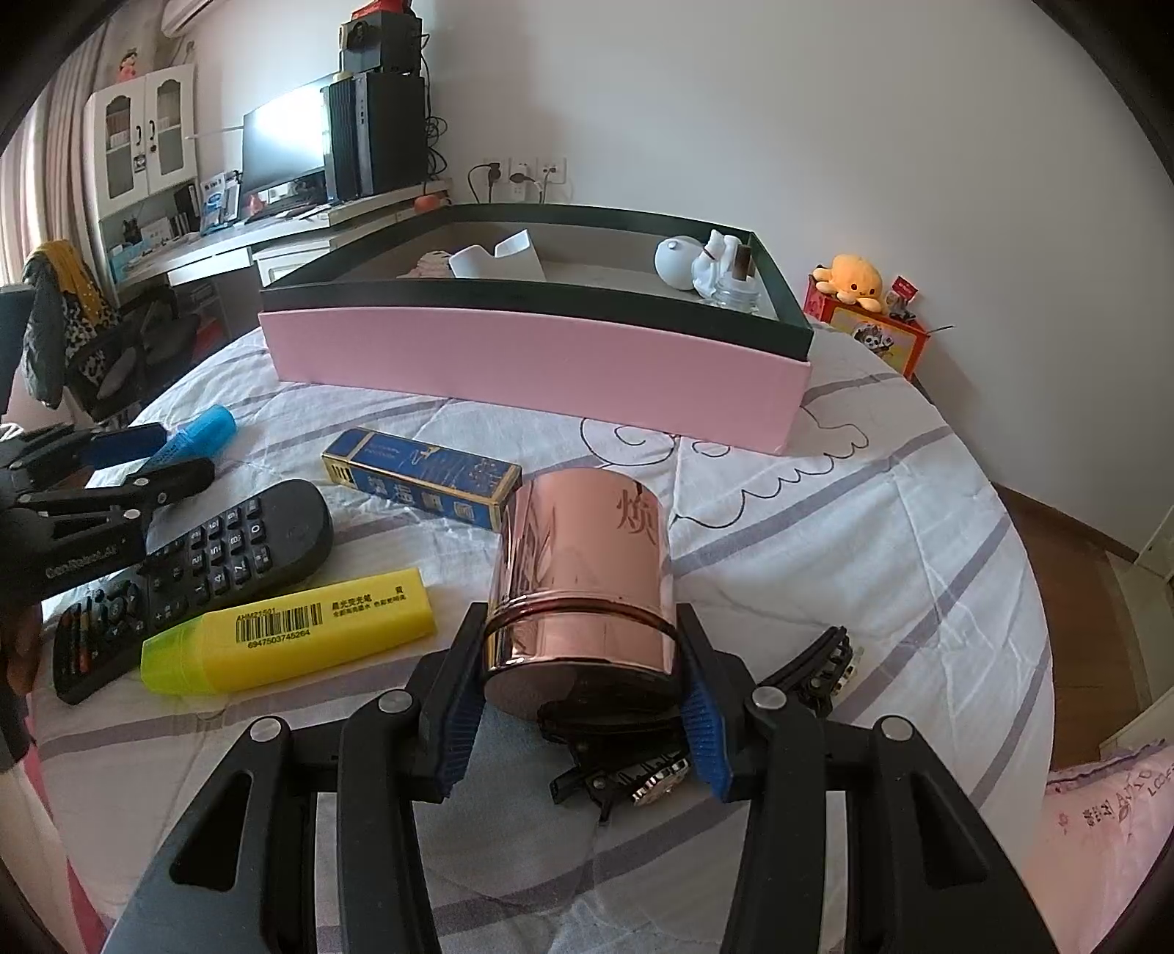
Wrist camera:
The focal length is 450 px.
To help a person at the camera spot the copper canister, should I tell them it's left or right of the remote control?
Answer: right
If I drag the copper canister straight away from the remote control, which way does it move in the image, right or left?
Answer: right
